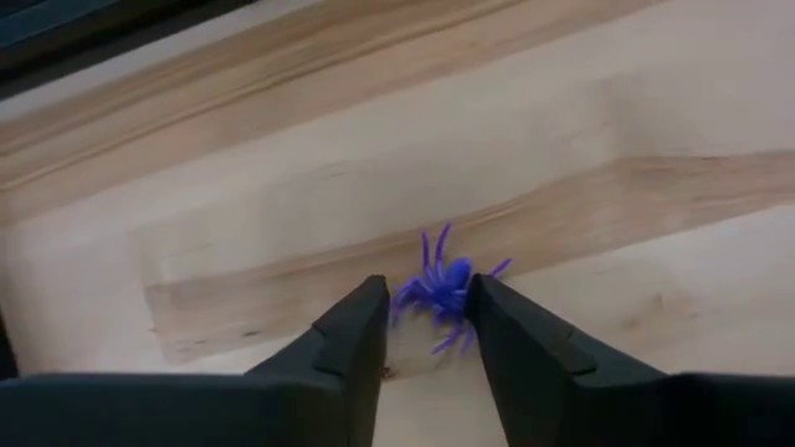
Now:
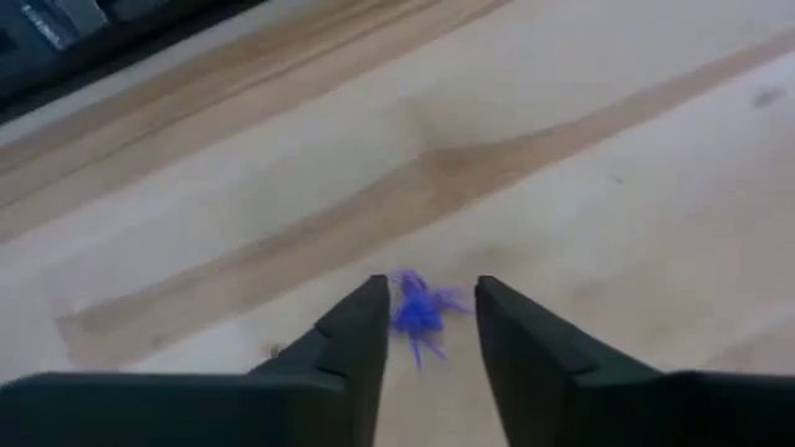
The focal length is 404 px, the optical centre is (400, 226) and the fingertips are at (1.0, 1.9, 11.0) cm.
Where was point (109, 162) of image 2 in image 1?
[226, 112]
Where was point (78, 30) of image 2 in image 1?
out of view
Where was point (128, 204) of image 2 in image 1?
[239, 166]
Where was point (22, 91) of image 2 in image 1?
[148, 15]
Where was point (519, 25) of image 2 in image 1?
out of view
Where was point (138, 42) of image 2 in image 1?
out of view
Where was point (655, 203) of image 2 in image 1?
out of view
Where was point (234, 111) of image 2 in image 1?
[378, 67]
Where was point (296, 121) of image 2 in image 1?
[452, 90]
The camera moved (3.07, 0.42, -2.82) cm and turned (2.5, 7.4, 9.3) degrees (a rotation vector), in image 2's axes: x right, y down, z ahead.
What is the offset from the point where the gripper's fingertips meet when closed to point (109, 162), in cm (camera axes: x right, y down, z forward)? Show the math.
Same point in image 1: (226, 112)
Lens distortion: small, but there's too little parallax to triangulate reliably
Depth ≈ 13.4 cm
Right of the camera ≈ -9.8 cm
Down from the camera ≈ -2.2 cm
Offset = (right, down, depth) - fingertips = (-9.8, -2.2, 13.4) - (1.0, 1.9, 11.0) = (-10.8, -4.1, 2.4) cm
Would the fingertips close on that exact spot? no
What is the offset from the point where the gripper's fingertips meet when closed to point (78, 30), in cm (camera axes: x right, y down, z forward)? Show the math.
Same point in image 1: out of view, so can't triangulate
Depth ≈ 11.5 cm
Right of the camera ≈ -9.3 cm
Down from the camera ≈ -5.7 cm
Offset = (right, down, depth) - fingertips = (-9.3, -5.7, 11.5) - (1.0, 1.9, 11.0) = (-10.3, -7.6, 0.5) cm
Would the fingertips close on that exact spot? no
